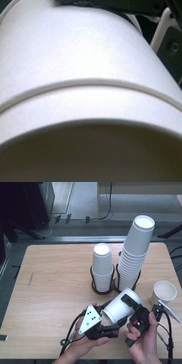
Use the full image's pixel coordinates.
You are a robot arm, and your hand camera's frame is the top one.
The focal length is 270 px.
1. Quick one: depth of pixel (x=123, y=50)?
The camera is 79 millimetres from pixel (x=123, y=50).
2. what's the real distance pixel (x=81, y=44) to pixel (x=177, y=4)
Estimated: 61 millimetres.
3. Which is farther from the spot the photo was taken from, pixel (x=47, y=92) or pixel (x=161, y=46)?
Pixel (x=161, y=46), I'd say.
4. Compute the depth of pixel (x=81, y=44) in camera coordinates.
Roughly 76 millimetres.
